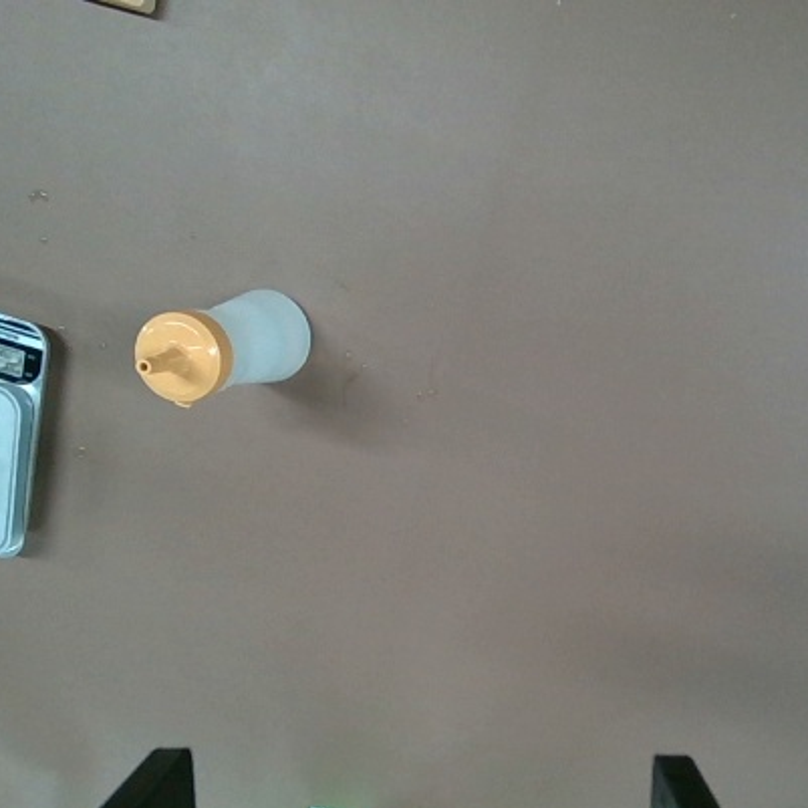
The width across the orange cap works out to 0.054 meters.
